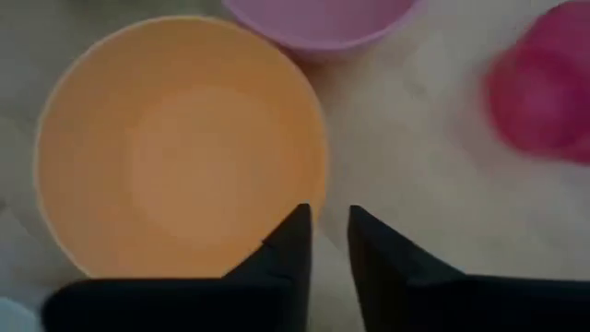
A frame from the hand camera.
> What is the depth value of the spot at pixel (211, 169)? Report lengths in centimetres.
23.5 cm
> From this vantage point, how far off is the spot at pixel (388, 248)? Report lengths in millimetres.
71 mm
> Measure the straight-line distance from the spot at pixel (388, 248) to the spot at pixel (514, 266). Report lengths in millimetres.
234 mm
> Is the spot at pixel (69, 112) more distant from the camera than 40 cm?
no
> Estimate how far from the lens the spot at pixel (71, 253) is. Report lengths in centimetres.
16.4 cm
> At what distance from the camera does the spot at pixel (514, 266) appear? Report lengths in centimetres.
23.8 cm
